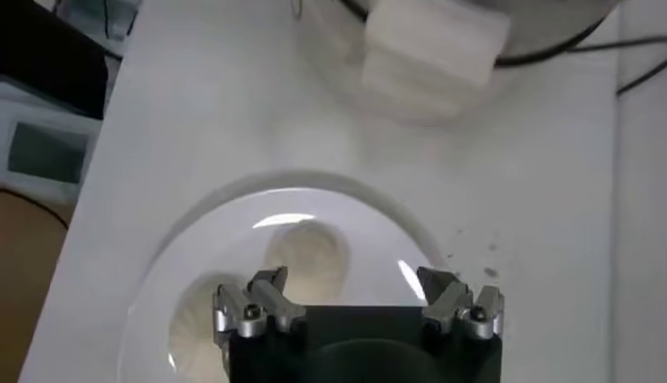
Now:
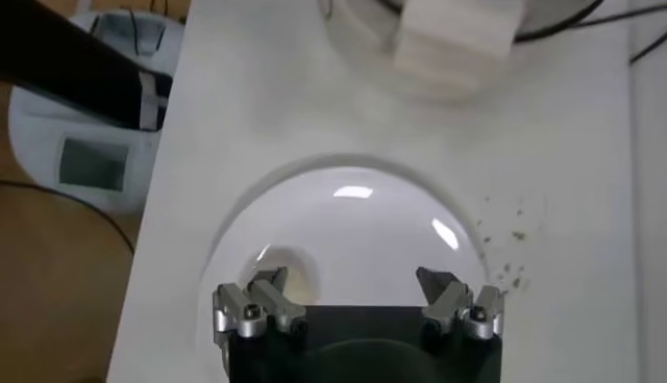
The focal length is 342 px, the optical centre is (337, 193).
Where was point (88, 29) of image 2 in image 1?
[51, 6]
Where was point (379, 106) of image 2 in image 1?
[351, 120]
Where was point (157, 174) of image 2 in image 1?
[92, 179]
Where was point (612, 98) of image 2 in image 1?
[597, 130]
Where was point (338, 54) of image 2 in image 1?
[309, 59]
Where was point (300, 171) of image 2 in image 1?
[257, 186]
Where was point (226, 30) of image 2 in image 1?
[186, 22]
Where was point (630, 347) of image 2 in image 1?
out of view
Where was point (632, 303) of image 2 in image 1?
[603, 350]
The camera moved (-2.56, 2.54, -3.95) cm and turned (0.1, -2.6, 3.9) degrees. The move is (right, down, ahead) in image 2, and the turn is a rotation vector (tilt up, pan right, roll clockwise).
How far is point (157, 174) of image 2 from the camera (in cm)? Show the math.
Same point in image 1: (92, 179)
Lens distortion: small
Without the rotation = (92, 179) rotated by (-0.1, 2.6, -3.9) degrees = (114, 196)
Shift in x = 114 - 157 = -43 px
Pixels from centre = 114 - 337 = -223 px
Depth = (focal length * move right - pixels from centre * move ahead) / shift = (342 * (-2.56) - (-223) * (-3.95)) / (-43) = (-875.52 - 880.85) / (-43) = -1756.37 / (-43) = 40.8 cm
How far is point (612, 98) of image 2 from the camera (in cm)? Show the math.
Same point in image 1: (597, 130)
Lens distortion: small
Without the rotation = (597, 130) rotated by (-0.1, 2.6, -3.9) degrees = (617, 110)
Shift in y = 110 - 98 = 12 px
Pixels from centre = 110 - 193 = -83 px
Depth = (focal length * move down - pixels from centre * move ahead) / shift = (342 * 2.54 - (-83) * (-3.95)) / 12 = (868.68 - 327.85) / 12 = 540.83 / 12 = 45.1 cm
